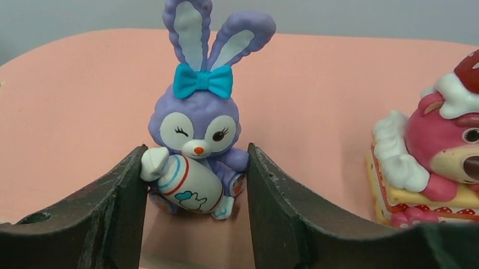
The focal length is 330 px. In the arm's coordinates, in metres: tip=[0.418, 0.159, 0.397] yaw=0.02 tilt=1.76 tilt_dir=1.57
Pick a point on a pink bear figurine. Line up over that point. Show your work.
Pink bear figurine: at (432, 151)
Where the gripper would land: (199, 153)
Gap right in the picture: about 0.080 m
Gap up in the picture: about -0.028 m
Picture right, in the arm's axes = (cos(yaw), sin(yaw)) = (cos(0.02), sin(0.02)) = (1.000, 0.020)
Picture up, in the arm's axes = (-sin(yaw), cos(yaw)) = (-0.020, 1.000)
Move = gap right * picture right + gap up * picture up = 0.080 * (1.000, 0.020) + (-0.028) * (-0.020, 1.000) = (0.081, -0.026) m
Goal = tip + move = (0.418, 0.159) + (0.081, -0.026) = (0.499, 0.133) m
Length of the move = sqrt(0.081^2 + (-0.026)^2) = 0.085 m
Lined up already (within 0.02 m)? 0.085 >= 0.02, so no
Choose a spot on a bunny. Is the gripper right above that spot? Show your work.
Bunny: at (197, 135)
Where the gripper would land: (199, 153)
Gap right in the picture: about 0.002 m
Gap up in the picture: about -0.014 m (as if seen from straight overhead; perspective puts the point's pixel above the landing spot)
Picture right, in the arm's axes = (cos(yaw), sin(yaw)) = (cos(0.02), sin(0.02)) = (1.000, 0.020)
Picture up, in the arm's axes = (-sin(yaw), cos(yaw)) = (-0.020, 1.000)
Move = gap right * picture right + gap up * picture up = 0.002 * (1.000, 0.020) + (-0.014) * (-0.020, 1.000) = (0.002, -0.014) m
Goal = tip + move = (0.418, 0.159) + (0.002, -0.014) = (0.420, 0.145) m
Length of the move = sqrt(0.002^2 + (-0.014)^2) = 0.014 m
Lined up (within 0.02 m)? 0.014 < 0.02, so yes
